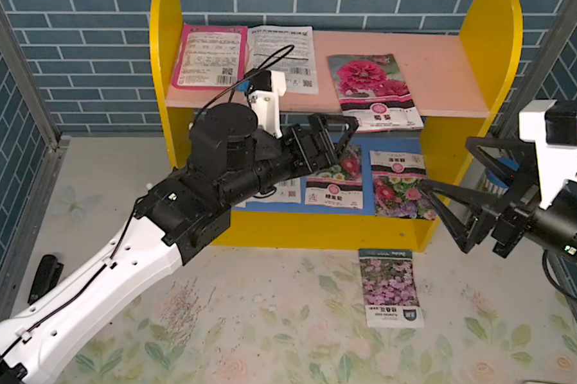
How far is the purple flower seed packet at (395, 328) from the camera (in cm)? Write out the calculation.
Physical span ≈ 10.9 cm
Edge pixels: (367, 327), (423, 328)
Span in the image = √((423 - 367)² + (328 - 327)²) = 56 px
Focal length ≈ 470 px
Depth = focal length × physical span / span in the image = 470 × 10.9 / 56 = 91.5 cm
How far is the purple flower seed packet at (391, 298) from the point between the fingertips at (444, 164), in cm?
50.6
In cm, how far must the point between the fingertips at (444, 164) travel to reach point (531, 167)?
8.5
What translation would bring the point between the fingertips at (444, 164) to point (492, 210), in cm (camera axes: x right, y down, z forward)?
0.4, 4.3, -9.7
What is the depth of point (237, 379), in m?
0.852
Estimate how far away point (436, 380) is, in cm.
85.2
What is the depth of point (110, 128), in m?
1.256
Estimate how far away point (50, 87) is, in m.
1.159
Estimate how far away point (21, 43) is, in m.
1.054
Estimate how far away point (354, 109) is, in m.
0.702
